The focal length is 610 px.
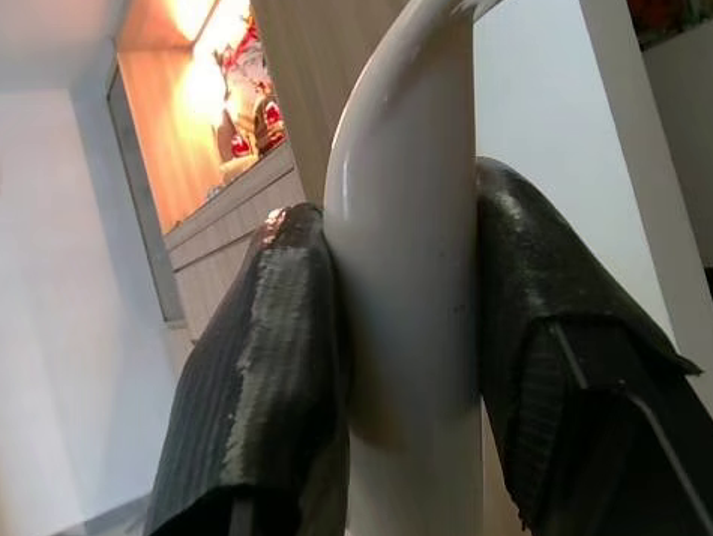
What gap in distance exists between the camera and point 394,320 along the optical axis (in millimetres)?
77

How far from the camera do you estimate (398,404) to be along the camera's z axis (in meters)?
0.082

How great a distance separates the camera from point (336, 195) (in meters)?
0.077

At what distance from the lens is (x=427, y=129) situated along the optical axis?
2.75 inches

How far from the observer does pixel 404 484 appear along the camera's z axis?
87 mm

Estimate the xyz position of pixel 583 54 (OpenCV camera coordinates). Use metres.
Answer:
(0.379, -0.357, 1.004)

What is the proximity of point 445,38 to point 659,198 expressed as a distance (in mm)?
1051

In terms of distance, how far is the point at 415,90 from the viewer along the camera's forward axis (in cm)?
6.8

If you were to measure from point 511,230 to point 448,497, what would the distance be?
0.133 ft

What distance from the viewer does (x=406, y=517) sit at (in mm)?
89

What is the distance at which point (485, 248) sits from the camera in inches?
3.01

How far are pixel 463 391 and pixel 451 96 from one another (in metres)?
0.038

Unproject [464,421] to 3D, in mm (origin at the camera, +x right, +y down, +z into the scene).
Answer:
(15, 21, 85)

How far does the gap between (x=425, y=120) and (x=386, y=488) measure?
0.168 ft

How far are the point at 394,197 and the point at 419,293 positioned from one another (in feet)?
0.041

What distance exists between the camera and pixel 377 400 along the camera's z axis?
0.269 feet

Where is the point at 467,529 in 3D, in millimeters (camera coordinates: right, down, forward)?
(16, 38, 93)
